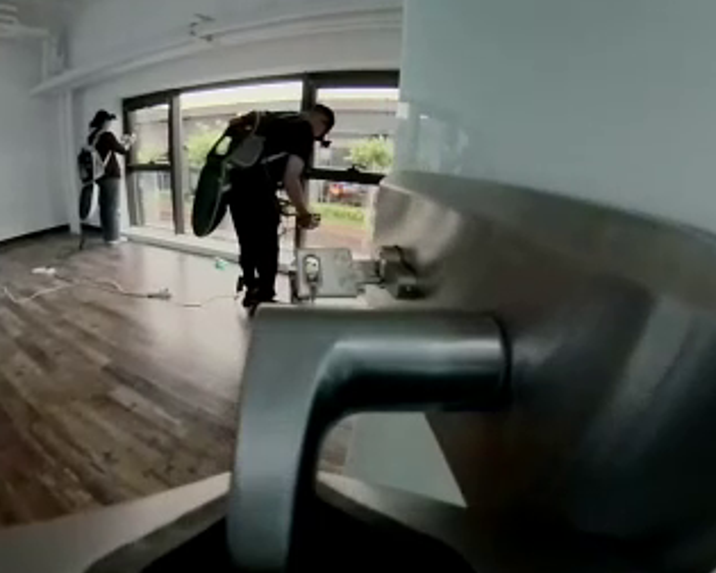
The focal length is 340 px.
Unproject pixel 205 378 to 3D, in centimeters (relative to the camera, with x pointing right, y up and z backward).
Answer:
(-73.9, -45.7, -152.8)

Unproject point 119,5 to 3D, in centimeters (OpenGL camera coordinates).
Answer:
(-239.1, 315.7, -254.9)

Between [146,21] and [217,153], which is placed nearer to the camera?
[217,153]

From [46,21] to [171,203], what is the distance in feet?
10.245

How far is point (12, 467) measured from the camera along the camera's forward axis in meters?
0.759

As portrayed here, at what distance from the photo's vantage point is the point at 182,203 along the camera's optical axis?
3583mm

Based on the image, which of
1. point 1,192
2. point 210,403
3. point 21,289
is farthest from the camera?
point 1,192

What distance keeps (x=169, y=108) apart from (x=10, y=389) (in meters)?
3.325

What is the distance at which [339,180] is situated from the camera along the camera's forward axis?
2.957 meters

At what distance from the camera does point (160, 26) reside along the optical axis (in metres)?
2.535

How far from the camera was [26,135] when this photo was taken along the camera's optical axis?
297.2cm

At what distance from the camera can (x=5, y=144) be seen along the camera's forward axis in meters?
2.756

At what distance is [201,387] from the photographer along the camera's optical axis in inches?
57.29

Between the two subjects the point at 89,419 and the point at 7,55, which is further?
the point at 7,55

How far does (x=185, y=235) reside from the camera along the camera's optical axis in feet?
11.917

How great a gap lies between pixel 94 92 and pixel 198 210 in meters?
3.434

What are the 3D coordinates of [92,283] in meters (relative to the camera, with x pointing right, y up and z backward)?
(-2.247, 0.053, -2.361)

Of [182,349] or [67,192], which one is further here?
[67,192]

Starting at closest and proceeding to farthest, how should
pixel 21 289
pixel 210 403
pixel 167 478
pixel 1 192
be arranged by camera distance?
pixel 167 478
pixel 210 403
pixel 21 289
pixel 1 192

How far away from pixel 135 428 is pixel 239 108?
120.15 inches

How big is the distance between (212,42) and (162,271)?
2089mm

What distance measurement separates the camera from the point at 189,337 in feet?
6.068

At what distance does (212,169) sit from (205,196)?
0.166 meters
